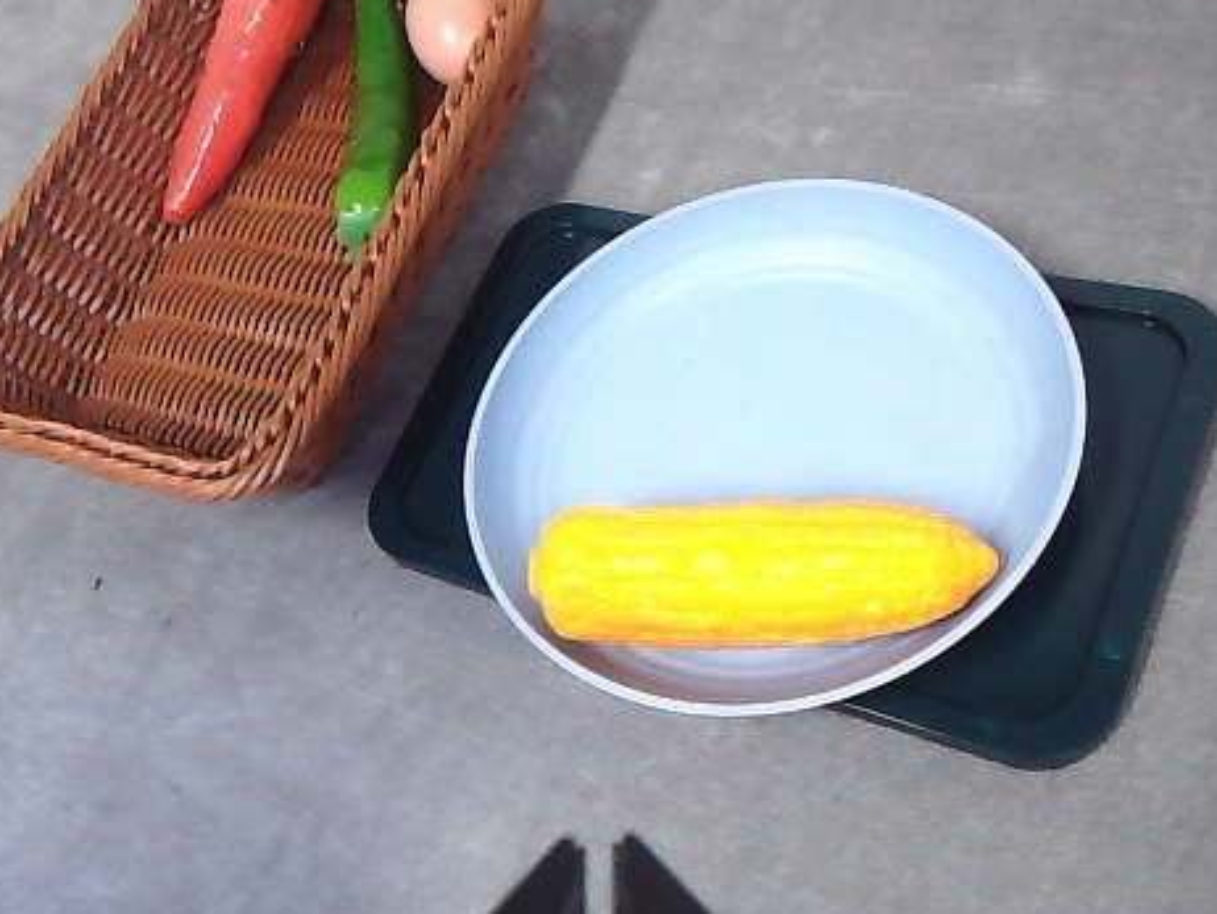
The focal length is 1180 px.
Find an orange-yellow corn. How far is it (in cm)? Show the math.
Location: (762, 572)
Edge pixels: (530, 581), (999, 566)
Apparent size = √((999 − 530)² + (581 − 566)²) = 469 px
Physical size ≈ 13.6 cm
Depth = focal length × physical size ÷ apparent size = 1180 × 13.6 ÷ 469 = 34.2 cm
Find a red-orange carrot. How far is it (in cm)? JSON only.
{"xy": [243, 77], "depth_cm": 51.5}
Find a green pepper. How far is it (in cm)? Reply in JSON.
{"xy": [367, 117], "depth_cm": 48.5}
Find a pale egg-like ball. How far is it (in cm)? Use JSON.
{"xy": [454, 11], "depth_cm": 47.5}
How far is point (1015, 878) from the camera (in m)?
0.331
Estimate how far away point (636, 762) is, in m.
0.379
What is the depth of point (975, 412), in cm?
38.2
